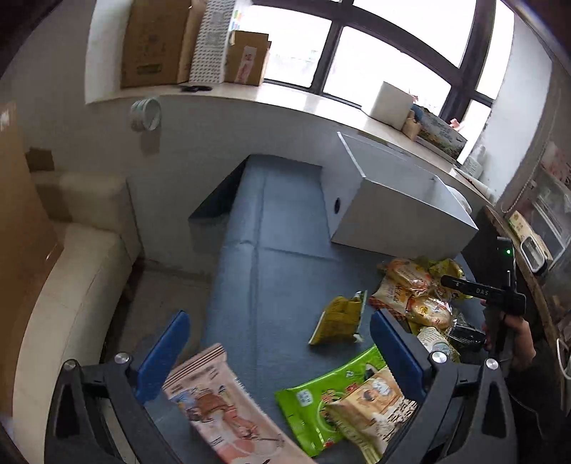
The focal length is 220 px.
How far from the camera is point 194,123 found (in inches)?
17.10

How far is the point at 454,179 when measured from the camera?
510 millimetres

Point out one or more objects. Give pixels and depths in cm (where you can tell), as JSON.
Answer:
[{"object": "green pack", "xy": [314, 400], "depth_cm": 16.4}, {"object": "cream sofa", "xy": [71, 271]}, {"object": "blue cloth", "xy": [278, 250], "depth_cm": 30.2}, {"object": "tan pack", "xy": [375, 407], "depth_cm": 14.1}, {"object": "pink snack pack", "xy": [221, 407], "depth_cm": 14.5}, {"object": "small yellow-green pack", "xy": [339, 318], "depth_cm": 21.7}]

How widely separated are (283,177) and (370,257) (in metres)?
0.240

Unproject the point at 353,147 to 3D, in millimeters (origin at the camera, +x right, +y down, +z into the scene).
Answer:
(153, -212, 412)

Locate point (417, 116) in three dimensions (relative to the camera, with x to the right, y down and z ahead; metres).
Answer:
(0.555, -0.536, 0.649)

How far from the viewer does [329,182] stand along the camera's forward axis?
404mm

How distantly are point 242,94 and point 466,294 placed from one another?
0.632m

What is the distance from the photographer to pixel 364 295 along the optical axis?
0.227m

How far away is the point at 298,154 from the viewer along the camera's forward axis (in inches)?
19.85

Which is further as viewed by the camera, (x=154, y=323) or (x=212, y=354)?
(x=154, y=323)

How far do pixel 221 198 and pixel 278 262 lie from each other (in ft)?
1.242

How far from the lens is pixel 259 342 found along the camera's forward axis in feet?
0.690

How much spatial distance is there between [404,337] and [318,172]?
0.479 metres

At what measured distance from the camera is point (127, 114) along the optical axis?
384mm

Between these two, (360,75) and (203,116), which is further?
(360,75)

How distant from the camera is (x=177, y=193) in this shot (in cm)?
58.2

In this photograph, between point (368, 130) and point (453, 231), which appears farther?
point (368, 130)
